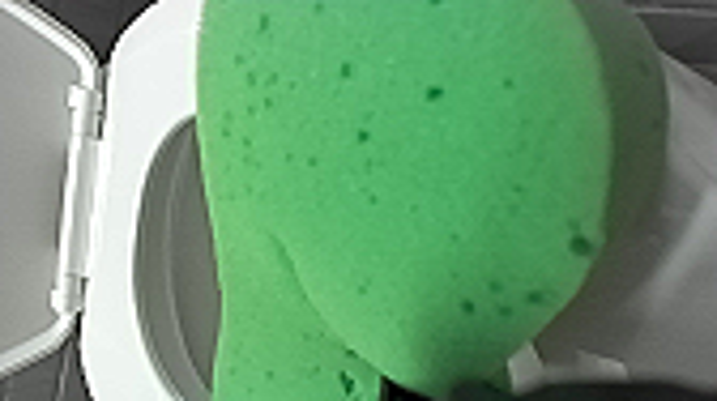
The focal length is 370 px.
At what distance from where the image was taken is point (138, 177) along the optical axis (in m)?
0.31

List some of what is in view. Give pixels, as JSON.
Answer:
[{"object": "sponge", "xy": [407, 194]}]

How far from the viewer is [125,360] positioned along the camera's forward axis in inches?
12.33

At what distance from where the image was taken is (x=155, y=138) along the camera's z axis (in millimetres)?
295

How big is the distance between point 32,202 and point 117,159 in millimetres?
92

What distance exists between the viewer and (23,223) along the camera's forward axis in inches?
12.96

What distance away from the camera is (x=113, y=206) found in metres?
0.32

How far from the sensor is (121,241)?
0.32 meters

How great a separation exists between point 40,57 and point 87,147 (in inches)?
3.12

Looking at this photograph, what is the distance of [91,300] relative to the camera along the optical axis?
332 mm

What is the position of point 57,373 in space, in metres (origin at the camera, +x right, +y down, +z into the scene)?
(-0.536, 0.313, 0.682)

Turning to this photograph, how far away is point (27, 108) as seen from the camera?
0.31m

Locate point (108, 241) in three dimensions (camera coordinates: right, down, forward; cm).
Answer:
(-20.8, 3.2, 32.3)

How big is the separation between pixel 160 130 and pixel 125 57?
74 mm

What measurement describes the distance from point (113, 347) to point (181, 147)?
0.18 m
